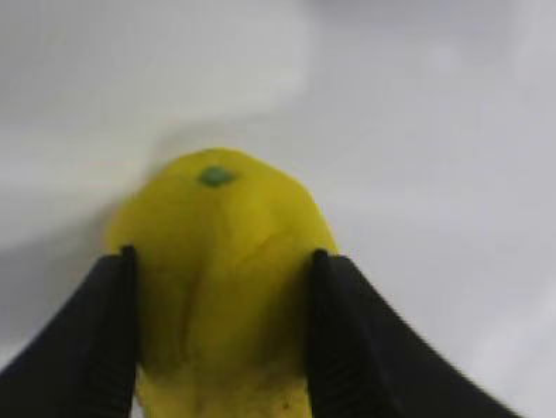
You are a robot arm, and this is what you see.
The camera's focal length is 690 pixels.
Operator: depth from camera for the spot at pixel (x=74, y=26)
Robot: ~13.0 cm
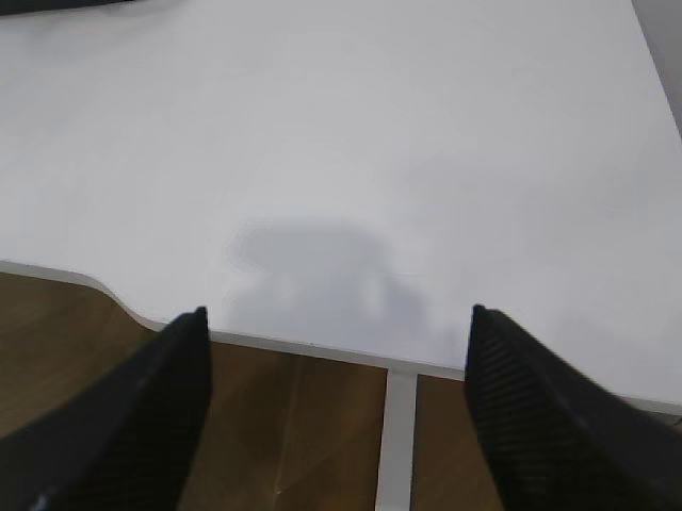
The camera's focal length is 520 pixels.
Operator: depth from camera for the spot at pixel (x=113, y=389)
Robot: ~8.5 cm
